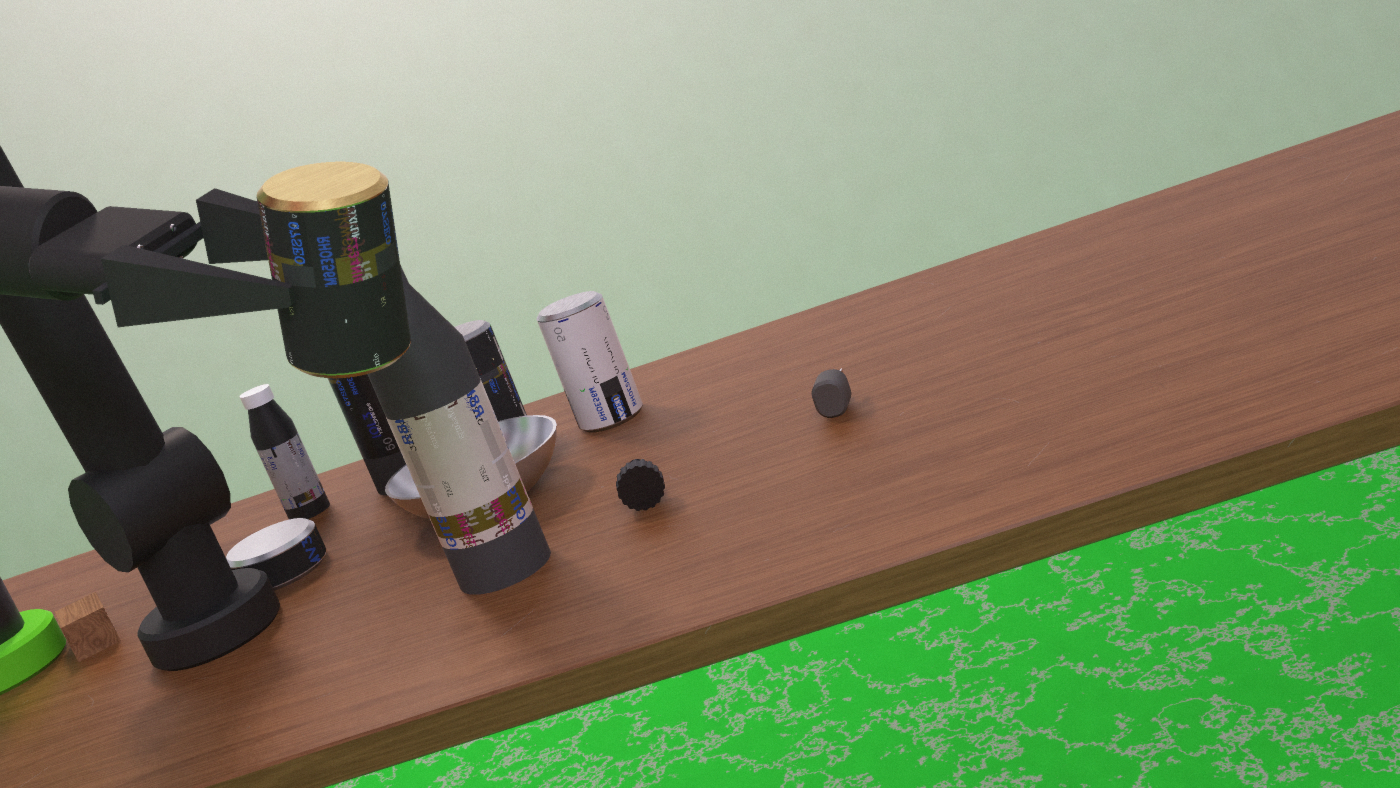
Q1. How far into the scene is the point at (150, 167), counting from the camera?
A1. 11.8 feet

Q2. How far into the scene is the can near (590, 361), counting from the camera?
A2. 4.6 feet

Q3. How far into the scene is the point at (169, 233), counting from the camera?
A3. 3.0 feet

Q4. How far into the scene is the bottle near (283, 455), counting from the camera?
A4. 4.8 feet

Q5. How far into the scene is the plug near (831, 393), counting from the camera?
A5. 4.1 feet

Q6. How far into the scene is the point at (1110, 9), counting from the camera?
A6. 10.4 feet

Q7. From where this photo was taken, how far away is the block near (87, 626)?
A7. 4.3 feet

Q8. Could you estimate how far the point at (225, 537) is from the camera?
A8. 5.0 feet

